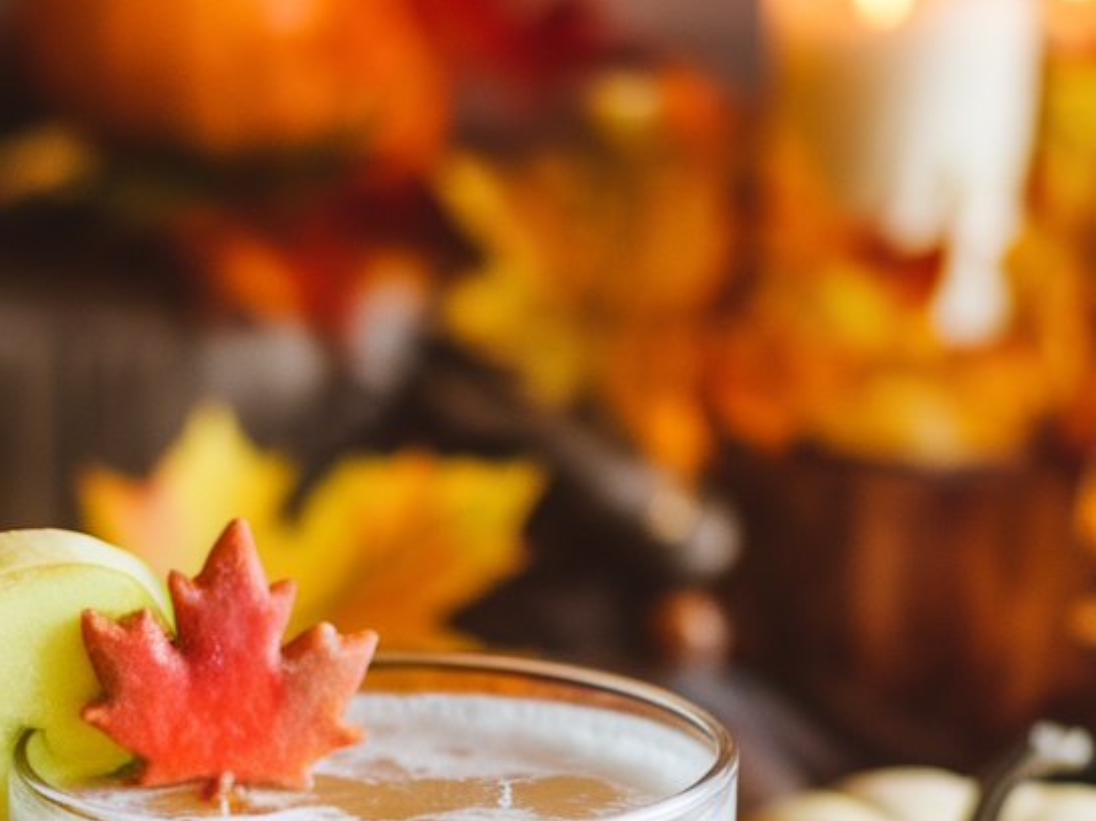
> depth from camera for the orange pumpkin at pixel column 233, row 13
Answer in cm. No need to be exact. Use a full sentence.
The orange pumpkin at pixel column 233, row 13 lies at roughly 89cm from the camera.
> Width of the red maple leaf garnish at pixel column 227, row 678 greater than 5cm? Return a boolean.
false
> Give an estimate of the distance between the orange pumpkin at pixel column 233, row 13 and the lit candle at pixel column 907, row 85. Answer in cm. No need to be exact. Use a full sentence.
In the real scene, the orange pumpkin at pixel column 233, row 13 and the lit candle at pixel column 907, row 85 are separated by 19cm, point to point.
